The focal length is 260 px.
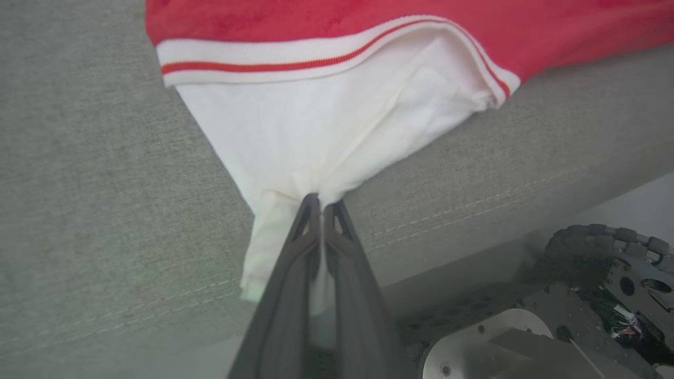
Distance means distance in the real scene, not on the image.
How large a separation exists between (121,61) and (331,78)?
0.098 m

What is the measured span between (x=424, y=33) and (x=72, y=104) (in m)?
0.169

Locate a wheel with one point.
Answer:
(605, 253)

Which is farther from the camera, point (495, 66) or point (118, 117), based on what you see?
point (495, 66)

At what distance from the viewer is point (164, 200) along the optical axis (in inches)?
4.65

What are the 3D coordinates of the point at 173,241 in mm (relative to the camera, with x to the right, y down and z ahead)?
(-77, 28, 120)

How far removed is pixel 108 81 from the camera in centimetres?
11.4

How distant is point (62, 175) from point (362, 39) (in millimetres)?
151

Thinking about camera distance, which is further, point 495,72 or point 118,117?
point 495,72

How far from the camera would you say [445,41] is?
0.130m

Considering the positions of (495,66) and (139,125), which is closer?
(139,125)

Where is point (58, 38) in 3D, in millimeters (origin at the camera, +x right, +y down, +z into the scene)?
(-133, -69, 114)

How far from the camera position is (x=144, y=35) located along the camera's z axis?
0.380 ft

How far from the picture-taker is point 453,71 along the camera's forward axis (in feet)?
0.434

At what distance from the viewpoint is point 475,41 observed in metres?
0.130

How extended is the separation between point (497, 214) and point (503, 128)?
0.056 meters

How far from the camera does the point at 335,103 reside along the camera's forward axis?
125 mm

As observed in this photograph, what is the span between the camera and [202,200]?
12.0 cm
